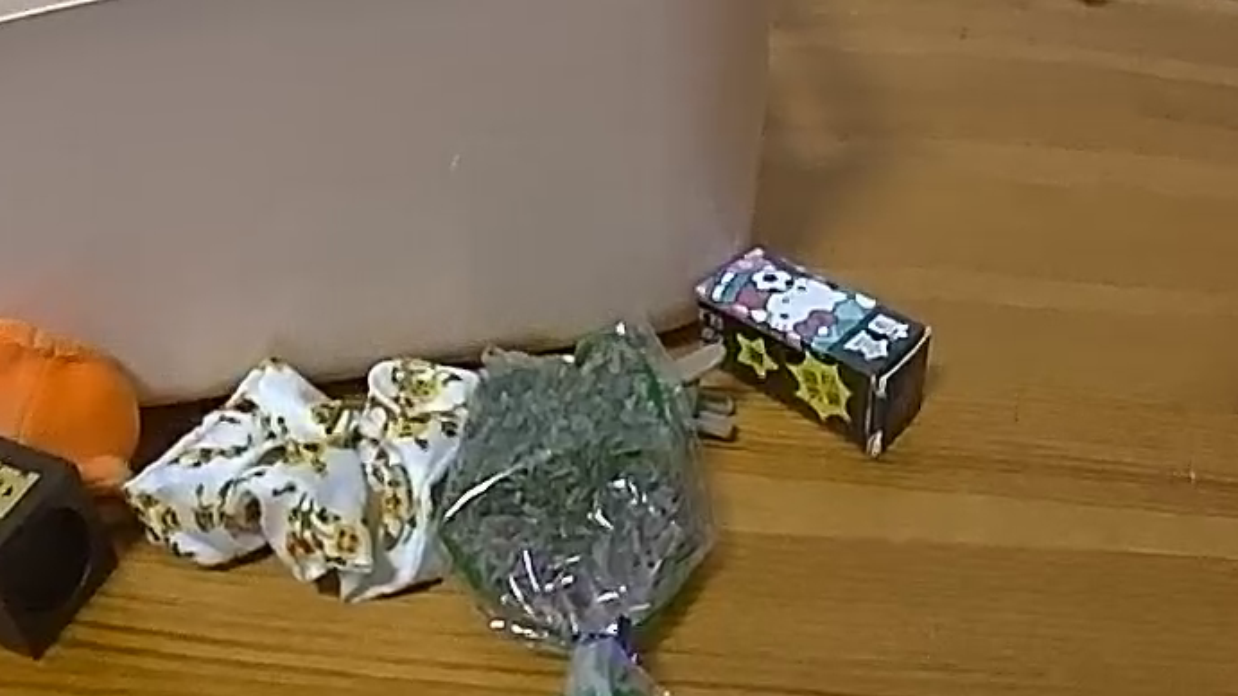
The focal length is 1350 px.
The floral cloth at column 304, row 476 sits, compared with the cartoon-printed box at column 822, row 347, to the left in the photo.
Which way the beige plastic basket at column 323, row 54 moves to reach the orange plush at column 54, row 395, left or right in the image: left.
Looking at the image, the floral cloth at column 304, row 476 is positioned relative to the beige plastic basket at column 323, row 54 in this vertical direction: down.
